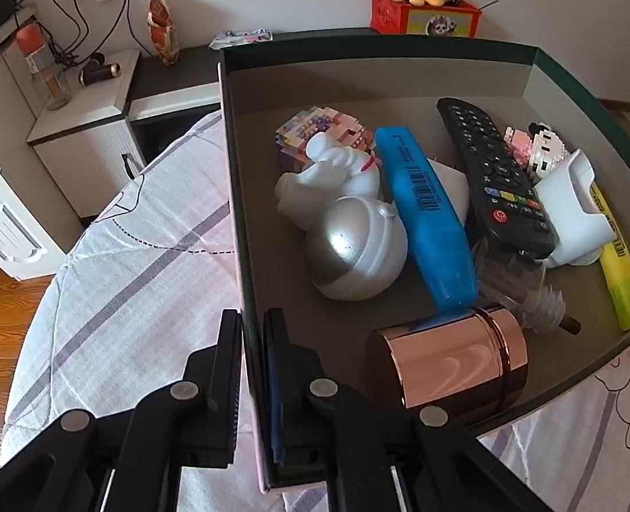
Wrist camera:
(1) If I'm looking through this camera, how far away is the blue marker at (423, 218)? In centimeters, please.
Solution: 14.7 centimeters.
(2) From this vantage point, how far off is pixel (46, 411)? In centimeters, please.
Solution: 12.4 centimeters.
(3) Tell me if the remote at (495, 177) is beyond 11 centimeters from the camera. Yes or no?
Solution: Yes.
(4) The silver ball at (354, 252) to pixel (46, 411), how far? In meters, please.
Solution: 0.162 meters.
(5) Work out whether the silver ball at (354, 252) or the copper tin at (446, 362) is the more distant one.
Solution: The silver ball.
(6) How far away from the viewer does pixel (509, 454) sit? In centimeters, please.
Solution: 12.9 centimeters.
